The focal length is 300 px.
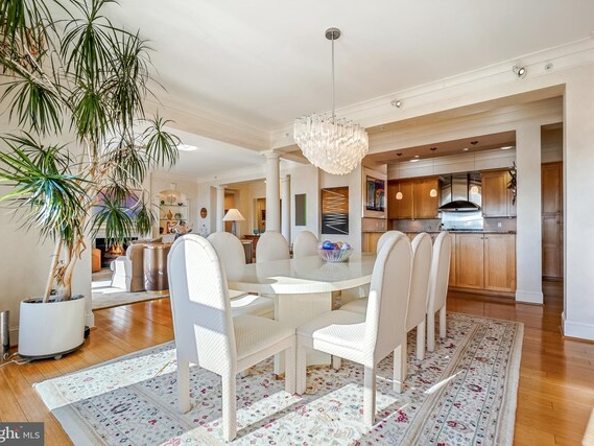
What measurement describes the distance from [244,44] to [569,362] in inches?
145

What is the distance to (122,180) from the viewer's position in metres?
2.73

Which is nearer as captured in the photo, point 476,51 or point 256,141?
point 476,51

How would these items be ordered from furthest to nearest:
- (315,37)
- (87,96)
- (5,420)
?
(315,37), (87,96), (5,420)

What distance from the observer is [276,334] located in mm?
1626

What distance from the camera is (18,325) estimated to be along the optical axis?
9.00ft

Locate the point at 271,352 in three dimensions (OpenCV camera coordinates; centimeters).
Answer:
(-13, 68, 160)

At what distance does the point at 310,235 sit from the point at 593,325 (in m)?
2.74

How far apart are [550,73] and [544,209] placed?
12.9 feet

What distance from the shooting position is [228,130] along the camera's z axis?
456 centimetres

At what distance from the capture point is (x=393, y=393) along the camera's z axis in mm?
1805

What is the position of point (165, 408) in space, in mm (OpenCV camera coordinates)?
(-735, 1042, 1712)

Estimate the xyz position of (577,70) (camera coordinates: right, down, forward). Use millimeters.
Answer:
(2595, -1408, 2700)

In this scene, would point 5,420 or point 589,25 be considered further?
point 589,25

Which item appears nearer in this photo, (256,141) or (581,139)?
(581,139)

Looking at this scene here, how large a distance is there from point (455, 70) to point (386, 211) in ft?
11.8

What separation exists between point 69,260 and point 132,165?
0.94m

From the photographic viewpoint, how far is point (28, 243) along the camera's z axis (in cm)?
281

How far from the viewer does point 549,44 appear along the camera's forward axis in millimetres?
2666

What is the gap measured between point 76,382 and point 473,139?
5344 millimetres

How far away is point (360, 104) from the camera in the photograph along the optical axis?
4.01m

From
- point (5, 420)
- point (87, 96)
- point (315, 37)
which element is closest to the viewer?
point (5, 420)

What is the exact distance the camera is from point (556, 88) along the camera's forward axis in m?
2.86
